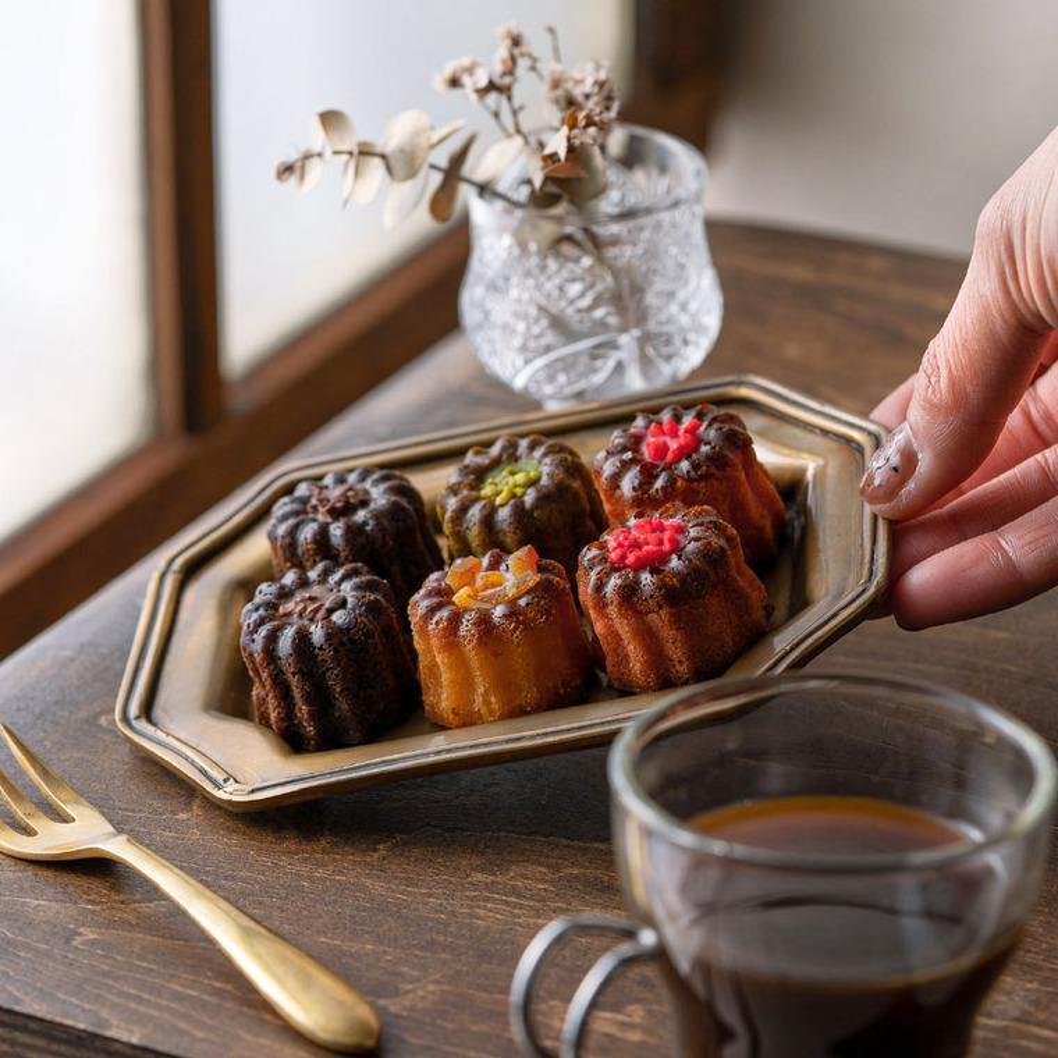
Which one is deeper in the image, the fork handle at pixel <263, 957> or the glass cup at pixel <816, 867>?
the fork handle
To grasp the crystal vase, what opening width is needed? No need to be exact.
0.08m
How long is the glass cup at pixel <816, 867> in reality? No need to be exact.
0.10m
